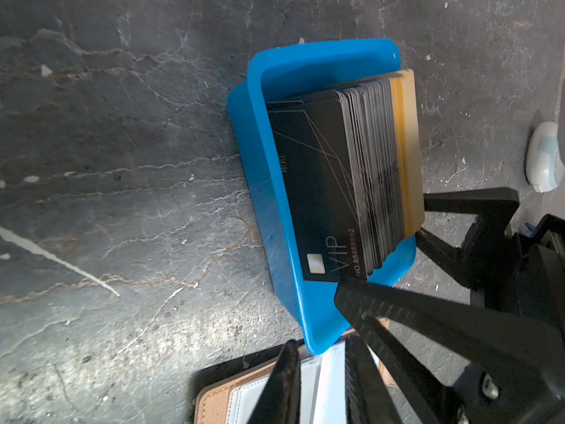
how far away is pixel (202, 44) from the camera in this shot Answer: 14cm or so.
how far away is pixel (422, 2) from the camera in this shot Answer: 22cm or so.
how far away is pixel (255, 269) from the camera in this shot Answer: 17cm or so.
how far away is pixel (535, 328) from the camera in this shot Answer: 9cm or so.
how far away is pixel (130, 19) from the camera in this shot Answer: 12cm or so.
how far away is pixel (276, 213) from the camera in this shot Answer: 13cm or so.
